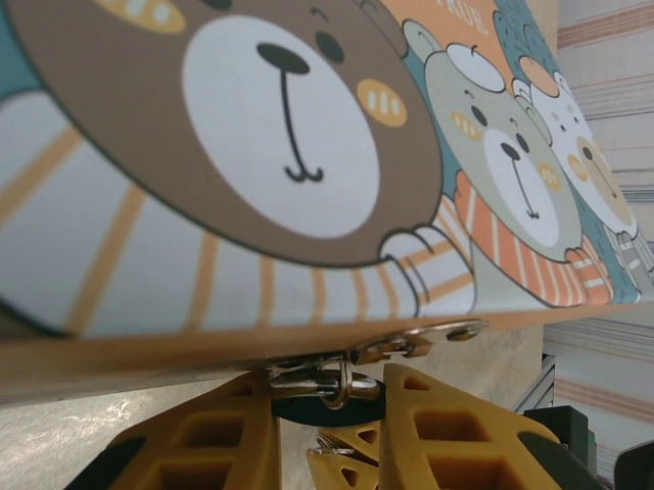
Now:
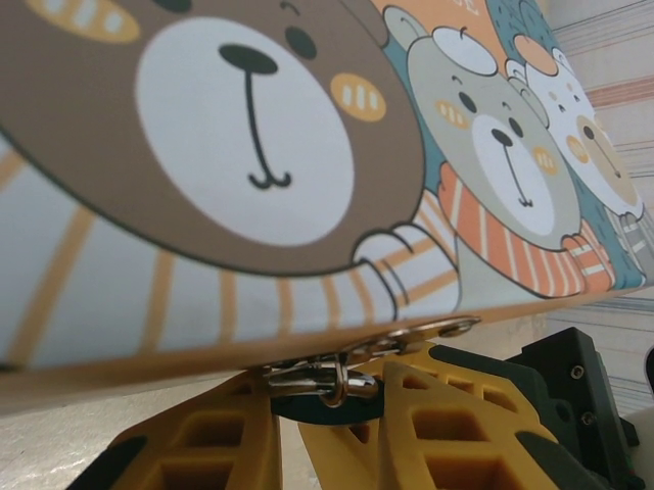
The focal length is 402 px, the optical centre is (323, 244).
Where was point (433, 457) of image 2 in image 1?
on the gripper
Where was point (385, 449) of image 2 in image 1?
on the gripper
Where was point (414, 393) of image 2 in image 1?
on the gripper
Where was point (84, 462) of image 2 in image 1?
[39, 429]
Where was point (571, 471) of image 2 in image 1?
on the gripper
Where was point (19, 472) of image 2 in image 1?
out of view
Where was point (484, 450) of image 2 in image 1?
on the gripper
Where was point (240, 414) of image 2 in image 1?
on the gripper
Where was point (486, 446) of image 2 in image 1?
on the gripper
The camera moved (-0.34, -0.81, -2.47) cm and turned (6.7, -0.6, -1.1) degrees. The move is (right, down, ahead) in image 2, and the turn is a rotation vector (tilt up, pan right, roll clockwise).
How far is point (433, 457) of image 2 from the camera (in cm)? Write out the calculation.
Match in image 1: it moves with the camera, so can't triangulate
Depth by eye ≈ 5.8 cm
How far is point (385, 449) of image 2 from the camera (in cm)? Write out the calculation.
Match in image 1: it moves with the camera, so can't triangulate
Depth by eye ≈ 6.1 cm
